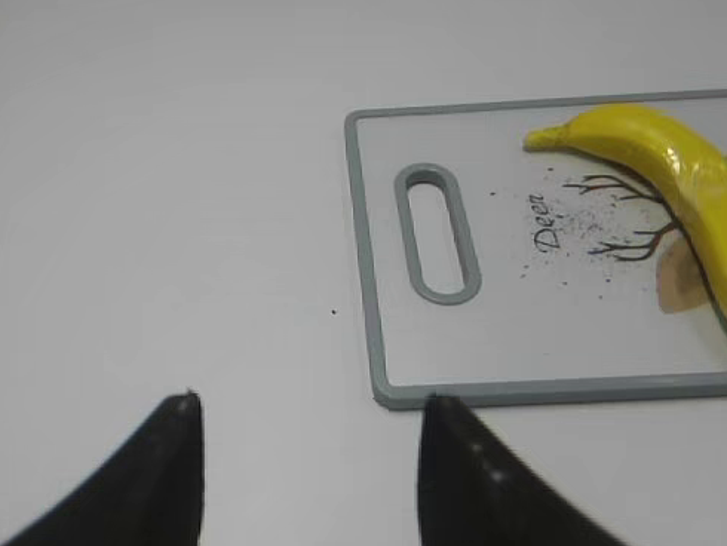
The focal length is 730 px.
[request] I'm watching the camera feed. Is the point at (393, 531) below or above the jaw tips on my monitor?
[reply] In the picture, the point at (393, 531) is below the jaw tips.
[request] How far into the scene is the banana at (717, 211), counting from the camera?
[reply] Roughly 40.0cm.
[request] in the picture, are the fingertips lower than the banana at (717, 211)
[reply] Yes.
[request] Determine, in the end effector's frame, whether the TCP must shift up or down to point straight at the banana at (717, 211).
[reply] Shift down.
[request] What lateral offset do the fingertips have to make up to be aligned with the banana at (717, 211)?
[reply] About 22.4cm to the right, I think.
